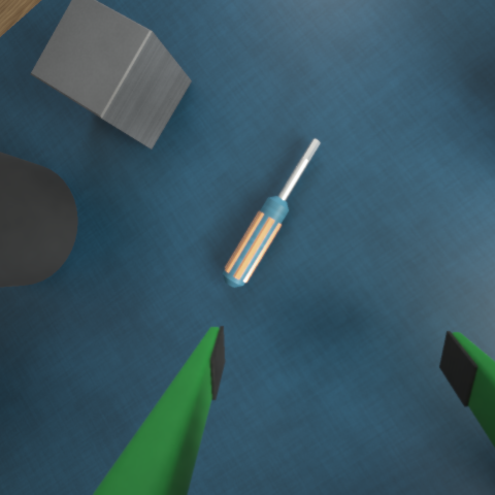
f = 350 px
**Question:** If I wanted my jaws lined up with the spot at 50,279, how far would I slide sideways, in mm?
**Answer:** 141 mm to the left

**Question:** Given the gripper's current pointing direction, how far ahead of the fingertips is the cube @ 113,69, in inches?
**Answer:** Roughly 1.8 in

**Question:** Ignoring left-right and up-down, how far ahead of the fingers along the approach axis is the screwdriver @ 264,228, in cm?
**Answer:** Roughly 4.1 cm

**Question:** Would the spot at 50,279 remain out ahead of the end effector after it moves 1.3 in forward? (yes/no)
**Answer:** Yes

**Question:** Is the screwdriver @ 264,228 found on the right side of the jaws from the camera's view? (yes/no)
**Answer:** No

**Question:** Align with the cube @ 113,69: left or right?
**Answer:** Left

